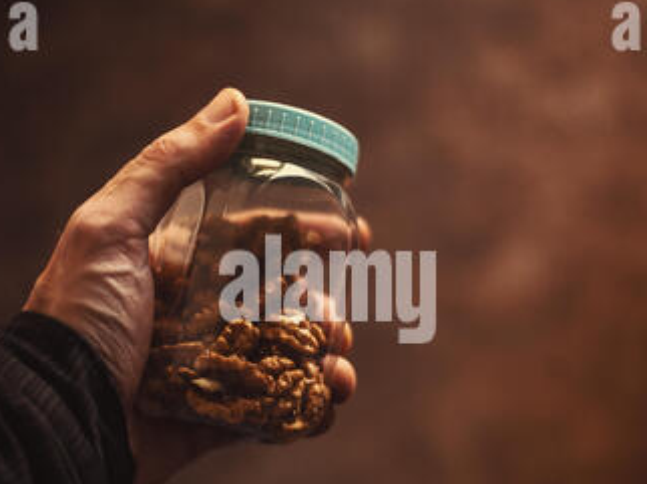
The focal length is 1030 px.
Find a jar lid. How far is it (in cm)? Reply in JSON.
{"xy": [304, 131], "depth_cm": 42.4}
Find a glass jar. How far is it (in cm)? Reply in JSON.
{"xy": [252, 338], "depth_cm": 41.4}
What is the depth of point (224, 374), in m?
0.413
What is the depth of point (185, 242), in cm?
44.7
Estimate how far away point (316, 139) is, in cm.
42.6
